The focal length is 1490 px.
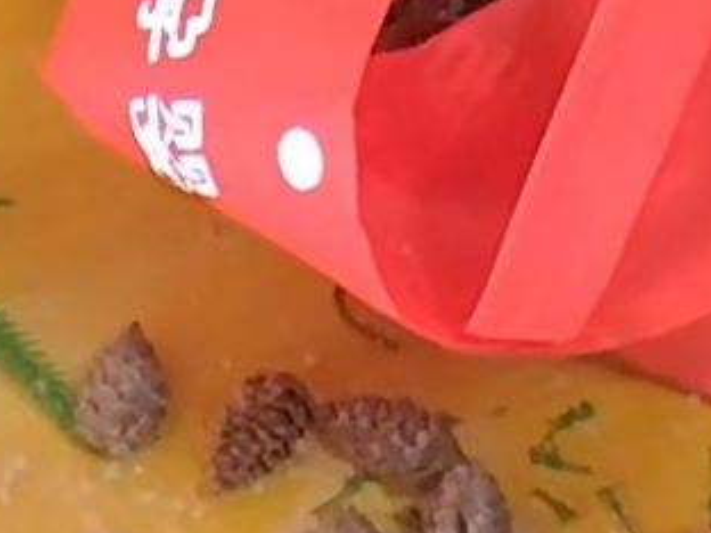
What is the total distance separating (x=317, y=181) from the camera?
286 mm

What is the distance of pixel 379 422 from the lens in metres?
0.391

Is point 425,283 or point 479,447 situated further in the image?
point 479,447

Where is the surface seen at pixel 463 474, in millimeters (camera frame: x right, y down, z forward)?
(28, 54, 385)

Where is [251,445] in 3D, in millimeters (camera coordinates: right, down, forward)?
(-27, 46, 388)

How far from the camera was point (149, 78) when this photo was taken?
0.321 metres

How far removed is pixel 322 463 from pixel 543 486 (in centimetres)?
6.0

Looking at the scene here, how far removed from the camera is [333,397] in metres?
0.420

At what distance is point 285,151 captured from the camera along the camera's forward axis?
0.949 ft

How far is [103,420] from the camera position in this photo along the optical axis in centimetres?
38.7

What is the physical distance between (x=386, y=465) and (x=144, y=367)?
0.069 metres

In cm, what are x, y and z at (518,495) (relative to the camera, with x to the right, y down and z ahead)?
(4.4, 6.1, 39.8)

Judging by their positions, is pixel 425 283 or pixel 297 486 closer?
pixel 425 283

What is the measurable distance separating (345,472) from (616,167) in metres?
0.145

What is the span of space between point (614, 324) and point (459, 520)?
0.249ft

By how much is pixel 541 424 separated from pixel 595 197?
0.134 meters

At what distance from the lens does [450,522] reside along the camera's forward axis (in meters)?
0.371

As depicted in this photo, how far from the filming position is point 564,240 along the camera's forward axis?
295mm

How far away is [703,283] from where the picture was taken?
1.051 feet
